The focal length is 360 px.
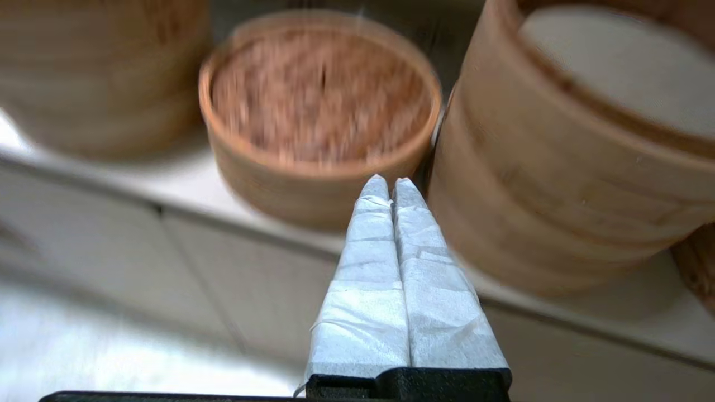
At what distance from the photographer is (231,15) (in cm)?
65.9

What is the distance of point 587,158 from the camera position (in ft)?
0.835

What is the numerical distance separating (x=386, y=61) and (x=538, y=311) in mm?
347

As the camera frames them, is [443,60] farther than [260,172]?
Yes

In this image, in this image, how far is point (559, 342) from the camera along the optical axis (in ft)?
1.507

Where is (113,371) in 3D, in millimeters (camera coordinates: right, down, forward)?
(-675, 456, 988)

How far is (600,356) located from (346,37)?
1.709ft

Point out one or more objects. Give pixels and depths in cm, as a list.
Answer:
- lid (318,95): 40.5 cm
- shallow steamer (301,192): 37.9 cm

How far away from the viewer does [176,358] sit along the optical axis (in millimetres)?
1013

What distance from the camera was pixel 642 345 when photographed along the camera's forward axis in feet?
1.326

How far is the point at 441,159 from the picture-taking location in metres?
0.399

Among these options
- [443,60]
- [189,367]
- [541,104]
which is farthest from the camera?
[189,367]

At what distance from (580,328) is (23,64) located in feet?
2.141

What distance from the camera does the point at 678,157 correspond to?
233 millimetres

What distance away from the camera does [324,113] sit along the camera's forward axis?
393 millimetres

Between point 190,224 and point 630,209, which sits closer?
point 630,209

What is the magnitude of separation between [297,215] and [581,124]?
0.949 feet

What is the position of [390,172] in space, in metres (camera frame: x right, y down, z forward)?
(0.033, -0.034, 0.370)
